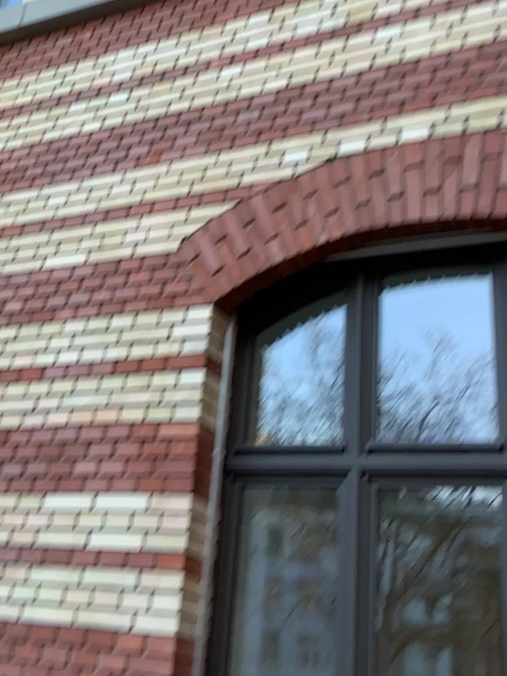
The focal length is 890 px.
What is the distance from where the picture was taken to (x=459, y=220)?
3445 mm

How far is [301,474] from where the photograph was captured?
350 centimetres

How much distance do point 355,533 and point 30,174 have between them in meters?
2.49

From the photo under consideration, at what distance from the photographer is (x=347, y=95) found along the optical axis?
376 centimetres

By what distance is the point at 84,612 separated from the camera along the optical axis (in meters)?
3.41

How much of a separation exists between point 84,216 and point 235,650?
204cm

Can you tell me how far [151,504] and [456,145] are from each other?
1.83 m

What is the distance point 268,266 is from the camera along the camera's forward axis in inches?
144

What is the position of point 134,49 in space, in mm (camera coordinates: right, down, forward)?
(-619, -1509, 4504)

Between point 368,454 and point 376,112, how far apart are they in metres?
1.40

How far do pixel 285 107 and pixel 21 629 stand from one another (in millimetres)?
2413

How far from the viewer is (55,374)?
12.8 ft

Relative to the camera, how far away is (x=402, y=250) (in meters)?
3.59

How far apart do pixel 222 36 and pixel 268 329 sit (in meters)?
1.49

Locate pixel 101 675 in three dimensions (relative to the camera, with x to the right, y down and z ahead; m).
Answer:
(-0.55, 1.21, 3.29)

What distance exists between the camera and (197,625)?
10.8 ft

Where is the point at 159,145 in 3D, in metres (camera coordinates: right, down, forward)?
(-0.45, -0.92, 4.18)

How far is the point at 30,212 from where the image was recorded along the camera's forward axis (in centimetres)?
439
